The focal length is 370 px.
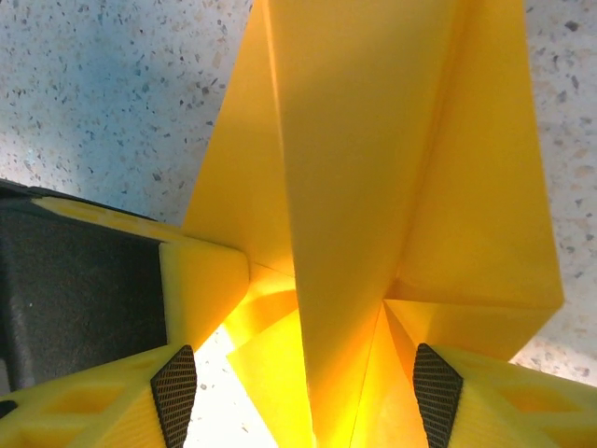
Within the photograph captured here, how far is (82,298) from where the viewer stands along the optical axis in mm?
84

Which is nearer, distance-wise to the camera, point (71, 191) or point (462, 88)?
point (462, 88)

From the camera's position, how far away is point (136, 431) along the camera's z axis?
0.063 meters

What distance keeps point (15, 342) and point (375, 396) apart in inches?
3.94

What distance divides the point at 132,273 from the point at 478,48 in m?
0.105

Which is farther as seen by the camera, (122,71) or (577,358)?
(122,71)

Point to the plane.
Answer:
[373,168]

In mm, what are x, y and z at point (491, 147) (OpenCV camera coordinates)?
(51, -21, 97)

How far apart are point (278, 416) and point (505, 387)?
8.7 cm

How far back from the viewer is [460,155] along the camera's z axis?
0.329ft

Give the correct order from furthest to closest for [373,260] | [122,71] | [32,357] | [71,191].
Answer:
[71,191] → [122,71] → [373,260] → [32,357]

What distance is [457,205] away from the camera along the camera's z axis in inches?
4.03

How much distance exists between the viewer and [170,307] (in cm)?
9.3

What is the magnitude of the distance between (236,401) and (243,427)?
0.012 m

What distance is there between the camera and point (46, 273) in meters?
0.080

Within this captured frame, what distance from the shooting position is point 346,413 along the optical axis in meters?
0.121

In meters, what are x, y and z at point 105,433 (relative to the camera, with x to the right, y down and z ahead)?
(-0.029, 0.031, 0.055)

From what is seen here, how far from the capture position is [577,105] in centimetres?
9.1
